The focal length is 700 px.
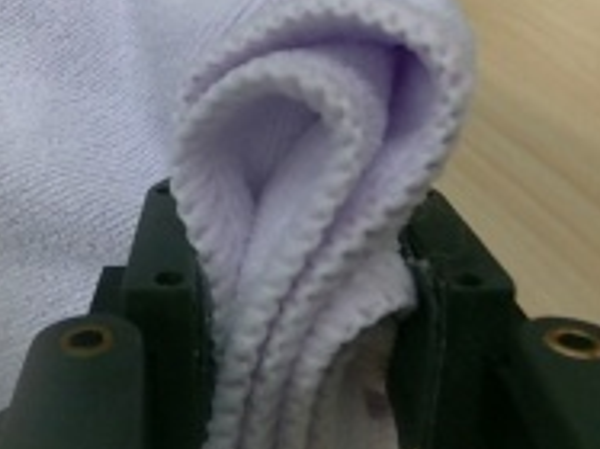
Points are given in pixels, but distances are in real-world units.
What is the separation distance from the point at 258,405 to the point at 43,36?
9.8 centimetres

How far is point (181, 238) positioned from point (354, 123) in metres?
0.026

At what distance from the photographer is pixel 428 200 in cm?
10.2

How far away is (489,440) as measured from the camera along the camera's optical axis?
0.080 metres

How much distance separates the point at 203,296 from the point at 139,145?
0.194 ft

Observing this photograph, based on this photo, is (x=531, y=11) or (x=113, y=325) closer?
(x=113, y=325)

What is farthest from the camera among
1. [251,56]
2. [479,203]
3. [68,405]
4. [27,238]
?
[479,203]

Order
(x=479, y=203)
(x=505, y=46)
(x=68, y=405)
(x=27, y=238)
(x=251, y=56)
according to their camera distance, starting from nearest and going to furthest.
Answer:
1. (x=68, y=405)
2. (x=251, y=56)
3. (x=27, y=238)
4. (x=479, y=203)
5. (x=505, y=46)

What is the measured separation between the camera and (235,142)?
0.283 feet

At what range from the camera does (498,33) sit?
0.316 meters

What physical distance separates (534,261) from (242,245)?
183 millimetres

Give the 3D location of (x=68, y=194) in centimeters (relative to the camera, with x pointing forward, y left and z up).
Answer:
(12.9, 4.4, 0.6)

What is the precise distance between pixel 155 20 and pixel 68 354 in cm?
7.6

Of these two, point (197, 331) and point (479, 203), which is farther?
point (479, 203)

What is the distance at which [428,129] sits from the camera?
78 millimetres

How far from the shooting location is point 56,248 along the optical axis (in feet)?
0.432

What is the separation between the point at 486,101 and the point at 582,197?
0.058m

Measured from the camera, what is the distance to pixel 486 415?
80mm

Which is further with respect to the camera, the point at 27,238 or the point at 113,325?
the point at 27,238

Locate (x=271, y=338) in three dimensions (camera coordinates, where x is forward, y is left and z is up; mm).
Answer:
(84, 4, -13)

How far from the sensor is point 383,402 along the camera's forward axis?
0.099 meters

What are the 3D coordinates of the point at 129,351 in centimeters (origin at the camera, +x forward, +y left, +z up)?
(6.8, 1.7, -1.2)

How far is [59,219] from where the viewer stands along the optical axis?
12.9cm
